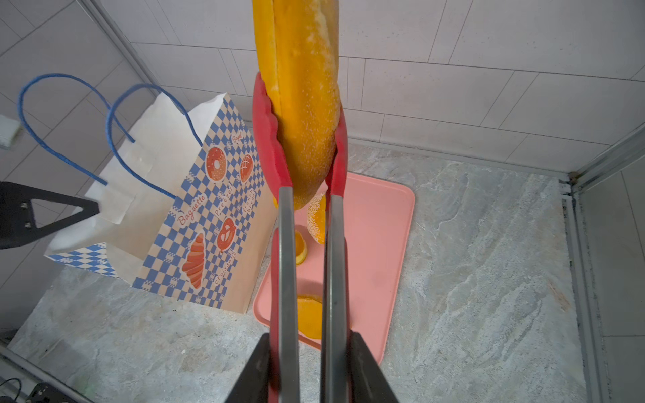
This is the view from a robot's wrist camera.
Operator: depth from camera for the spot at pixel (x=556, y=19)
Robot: 343 millimeters
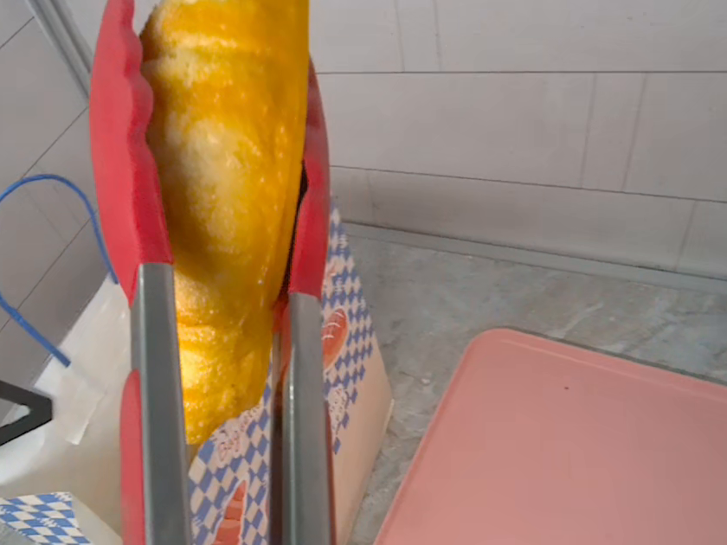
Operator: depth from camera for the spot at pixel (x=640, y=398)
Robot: 585 millimeters
